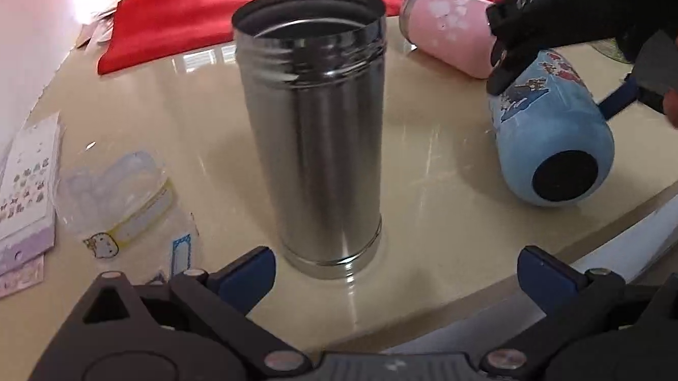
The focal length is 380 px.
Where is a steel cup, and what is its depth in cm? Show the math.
Location: (310, 142)
Edge pixels: (253, 133), (382, 133)
Size in pixels = 382 - 253 = 129 px
Real size: about 5.7 cm
Distance = focal length * real size / size in pixels = 380 * 5.7 / 129 = 16.8 cm
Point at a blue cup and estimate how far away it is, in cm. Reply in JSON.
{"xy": [547, 132], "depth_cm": 21.6}
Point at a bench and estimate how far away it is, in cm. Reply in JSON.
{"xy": [435, 142], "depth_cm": 31.7}
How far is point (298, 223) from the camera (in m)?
0.189
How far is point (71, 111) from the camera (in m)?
0.337
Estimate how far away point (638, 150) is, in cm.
32.9
